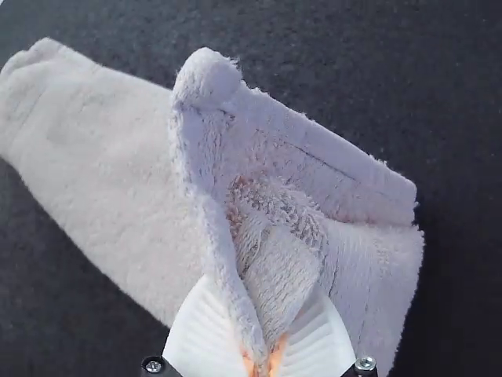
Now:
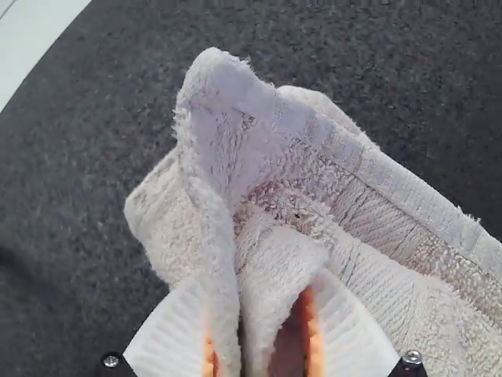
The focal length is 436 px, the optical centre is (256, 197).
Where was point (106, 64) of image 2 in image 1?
out of view
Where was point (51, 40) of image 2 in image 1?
out of view
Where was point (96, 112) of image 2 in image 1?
out of view
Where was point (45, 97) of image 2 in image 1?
out of view
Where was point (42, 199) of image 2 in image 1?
out of view
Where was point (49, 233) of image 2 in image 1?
out of view
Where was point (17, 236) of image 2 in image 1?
out of view
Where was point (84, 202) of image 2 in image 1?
out of view
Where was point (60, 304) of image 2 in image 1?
out of view
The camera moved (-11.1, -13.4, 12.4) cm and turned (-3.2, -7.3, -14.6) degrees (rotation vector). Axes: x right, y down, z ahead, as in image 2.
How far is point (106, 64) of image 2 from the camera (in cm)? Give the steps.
In image 1: out of view, so can't triangulate
Estimated depth ≈ 25.9 cm
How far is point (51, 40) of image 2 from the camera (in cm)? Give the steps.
In image 1: out of view, so can't triangulate
Estimated depth ≈ 31.1 cm
